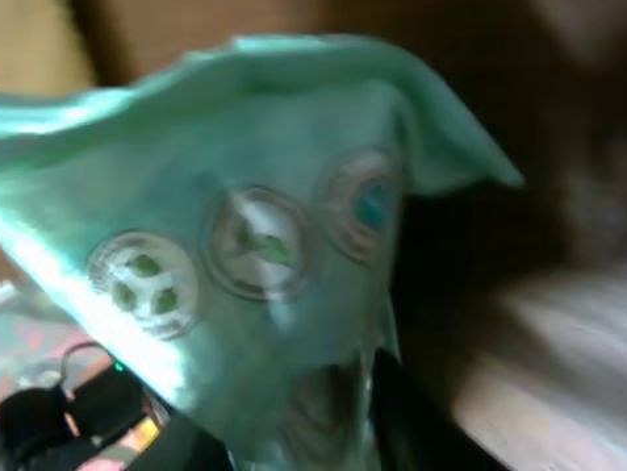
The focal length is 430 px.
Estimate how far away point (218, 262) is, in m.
0.07
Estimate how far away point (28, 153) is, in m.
0.06
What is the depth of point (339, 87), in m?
0.07
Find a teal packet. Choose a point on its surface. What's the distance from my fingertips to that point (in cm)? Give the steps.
Where the fingertips would meet: at (292, 389), depth ≈ 9.5 cm
Teal packet: at (187, 195), depth ≈ 6.6 cm
Ahead = object depth − fingertip depth = 6.6 − 9.5 = -2.9 cm
Right of the fingertips ≈ -1.6 cm
Down from the fingertips ≈ -4.1 cm
Straight-line distance = √(ahead² + right² + down²) = √((-2.9)² + (-1.6)² + (-4.1)²) = 5.3 cm
